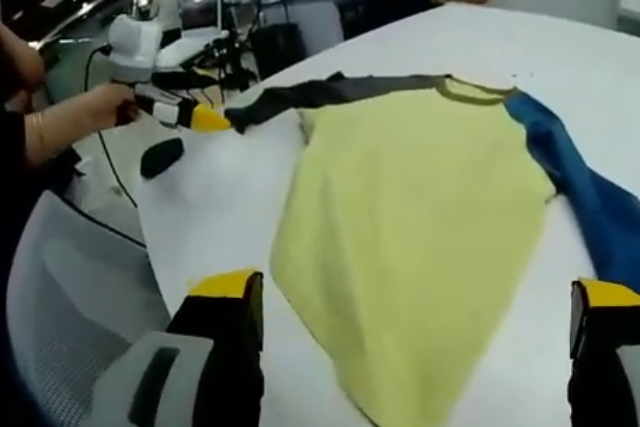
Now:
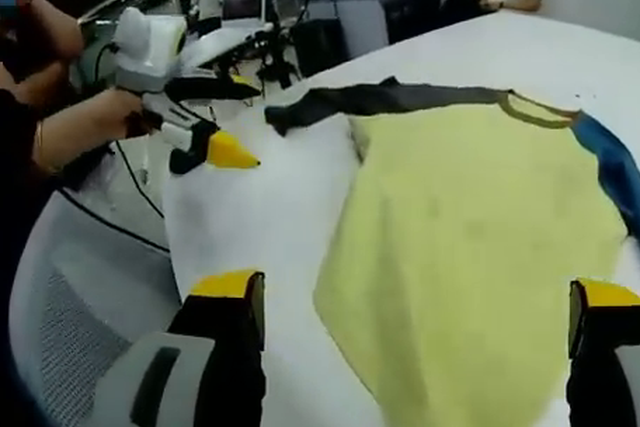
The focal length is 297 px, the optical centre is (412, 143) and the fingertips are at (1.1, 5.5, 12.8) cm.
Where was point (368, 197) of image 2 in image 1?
[317, 181]
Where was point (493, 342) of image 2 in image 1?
[432, 297]
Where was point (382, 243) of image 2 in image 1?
[330, 218]
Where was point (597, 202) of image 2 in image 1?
[525, 167]
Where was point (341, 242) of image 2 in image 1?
[293, 219]
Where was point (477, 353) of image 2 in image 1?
[418, 308]
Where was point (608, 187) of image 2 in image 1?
[536, 153]
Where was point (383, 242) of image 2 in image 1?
[332, 217]
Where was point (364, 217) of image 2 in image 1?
[314, 198]
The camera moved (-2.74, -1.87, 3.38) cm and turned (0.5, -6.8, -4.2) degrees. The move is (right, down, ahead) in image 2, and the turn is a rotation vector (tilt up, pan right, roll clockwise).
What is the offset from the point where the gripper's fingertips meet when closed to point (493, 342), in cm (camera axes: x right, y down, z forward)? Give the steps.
Same point in image 1: (432, 297)
Lens distortion: too large to triangulate
Depth by eye ≈ 16.5 cm
Right of the camera ≈ 5.5 cm
Down from the camera ≈ 13.6 cm
Offset = (right, down, depth) - fingertips = (5.5, 13.6, 16.5) - (1.1, 5.5, 12.8) = (4.4, 8.1, 3.7) cm
Between the fingers? no
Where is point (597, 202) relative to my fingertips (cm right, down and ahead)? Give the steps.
Same point in image 1: (525, 167)
Lens distortion: too large to triangulate
Depth by eye ≈ 23.7 cm
Right of the camera ≈ 17.4 cm
Down from the camera ≈ 5.6 cm
Offset = (right, down, depth) - fingertips = (17.4, 5.6, 23.7) - (1.1, 5.5, 12.8) = (16.3, 0.1, 10.9) cm
Between the fingers? no
